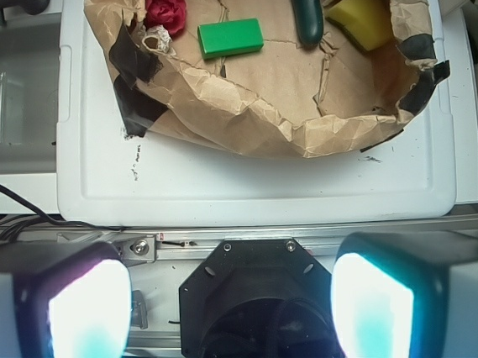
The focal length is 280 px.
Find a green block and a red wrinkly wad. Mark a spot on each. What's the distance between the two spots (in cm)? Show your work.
Green block: at (232, 38), depth ≈ 26.4 cm
Red wrinkly wad: at (165, 4), depth ≈ 24.8 cm
Difference across the image ≈ 6.7 cm
Depth difference = 26.4 − 24.8 = 1.6 cm
Distance = √(difference across the image² + depth difference²) = √(6.7² + 1.6²) = 6.9 cm
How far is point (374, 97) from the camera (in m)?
0.27
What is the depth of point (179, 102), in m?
0.19
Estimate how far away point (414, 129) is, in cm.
27.0
